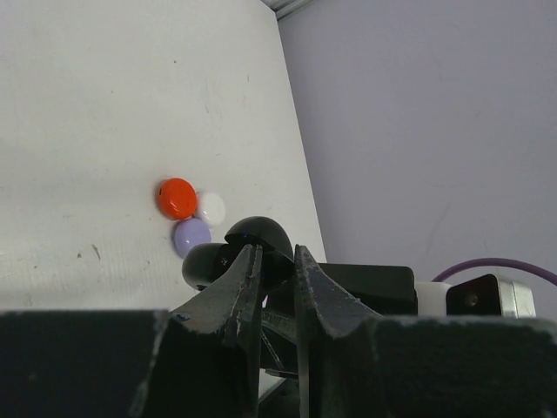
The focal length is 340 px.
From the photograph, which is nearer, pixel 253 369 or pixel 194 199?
pixel 253 369

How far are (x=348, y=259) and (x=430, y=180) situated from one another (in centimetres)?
23.2

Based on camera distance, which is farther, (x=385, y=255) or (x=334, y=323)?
(x=385, y=255)

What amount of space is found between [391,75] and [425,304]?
58.4cm

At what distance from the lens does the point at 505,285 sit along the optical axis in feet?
0.591

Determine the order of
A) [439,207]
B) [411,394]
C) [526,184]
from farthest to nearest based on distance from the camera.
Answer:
[439,207] > [526,184] > [411,394]

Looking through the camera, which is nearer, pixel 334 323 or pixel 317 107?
pixel 334 323

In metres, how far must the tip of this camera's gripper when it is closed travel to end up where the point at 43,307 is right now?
0.232

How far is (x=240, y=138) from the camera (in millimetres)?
548

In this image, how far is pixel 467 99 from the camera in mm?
612

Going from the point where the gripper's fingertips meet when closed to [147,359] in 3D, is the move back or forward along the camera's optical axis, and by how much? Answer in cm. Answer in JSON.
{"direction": "back", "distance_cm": 11.4}

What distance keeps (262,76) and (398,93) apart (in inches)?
10.61

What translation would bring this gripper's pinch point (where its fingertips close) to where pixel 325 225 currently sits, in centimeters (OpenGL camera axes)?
(10.3, -1.2, -61.3)

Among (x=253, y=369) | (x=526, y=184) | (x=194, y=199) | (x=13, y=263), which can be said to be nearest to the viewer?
(x=253, y=369)

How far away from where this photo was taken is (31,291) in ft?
0.874

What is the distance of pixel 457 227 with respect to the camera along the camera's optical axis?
2.071ft

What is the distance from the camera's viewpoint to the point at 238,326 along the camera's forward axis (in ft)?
0.254

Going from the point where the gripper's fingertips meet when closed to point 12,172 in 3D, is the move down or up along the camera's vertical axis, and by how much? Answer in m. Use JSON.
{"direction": "up", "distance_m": 0.050}

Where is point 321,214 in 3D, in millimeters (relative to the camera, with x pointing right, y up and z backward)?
(95, -5, -764)

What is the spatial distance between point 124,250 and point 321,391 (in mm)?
322

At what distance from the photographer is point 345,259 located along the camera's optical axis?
2.445ft

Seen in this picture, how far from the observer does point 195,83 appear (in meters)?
0.480

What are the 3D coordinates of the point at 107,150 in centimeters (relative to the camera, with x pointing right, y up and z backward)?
(-17.5, 6.3, -34.6)

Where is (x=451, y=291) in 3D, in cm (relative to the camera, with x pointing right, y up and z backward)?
(10.6, -4.9, -20.9)

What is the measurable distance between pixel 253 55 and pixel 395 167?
34.9cm

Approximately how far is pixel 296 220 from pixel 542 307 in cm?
44.3

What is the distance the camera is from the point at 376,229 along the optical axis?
0.707 metres
